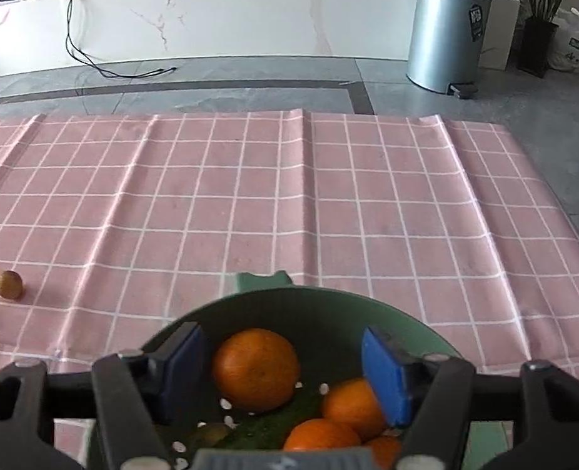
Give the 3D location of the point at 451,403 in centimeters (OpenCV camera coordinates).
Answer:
(2.9, 3.0, 7.7)

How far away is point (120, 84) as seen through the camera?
4.932 feet

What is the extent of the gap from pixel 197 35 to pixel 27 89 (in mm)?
681

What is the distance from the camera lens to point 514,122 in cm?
139.6

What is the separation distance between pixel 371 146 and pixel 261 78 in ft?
3.668

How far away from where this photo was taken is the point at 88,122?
54.4cm

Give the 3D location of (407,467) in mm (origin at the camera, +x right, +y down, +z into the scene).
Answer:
(16, 31, 56)

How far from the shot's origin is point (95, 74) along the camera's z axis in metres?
1.568

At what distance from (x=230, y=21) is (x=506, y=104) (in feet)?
3.370

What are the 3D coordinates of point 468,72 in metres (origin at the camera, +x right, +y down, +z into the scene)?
(0.608, -0.545, 1.443)

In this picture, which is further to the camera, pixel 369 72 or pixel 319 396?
pixel 369 72

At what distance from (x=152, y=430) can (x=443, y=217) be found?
402 mm

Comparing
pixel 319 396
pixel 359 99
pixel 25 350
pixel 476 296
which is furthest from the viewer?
pixel 359 99

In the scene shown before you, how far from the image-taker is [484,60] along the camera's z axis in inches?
64.96

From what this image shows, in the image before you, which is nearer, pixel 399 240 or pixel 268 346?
pixel 268 346

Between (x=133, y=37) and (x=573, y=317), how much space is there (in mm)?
1675

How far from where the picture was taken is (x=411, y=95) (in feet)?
4.829

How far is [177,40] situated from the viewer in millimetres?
1587

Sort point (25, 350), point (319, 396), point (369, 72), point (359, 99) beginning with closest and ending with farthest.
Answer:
point (319, 396) < point (25, 350) < point (359, 99) < point (369, 72)

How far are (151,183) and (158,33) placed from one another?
134.5 centimetres

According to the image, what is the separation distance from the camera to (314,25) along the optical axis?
157.5 centimetres

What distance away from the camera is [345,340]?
27.1 cm

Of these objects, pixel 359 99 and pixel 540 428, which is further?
pixel 359 99
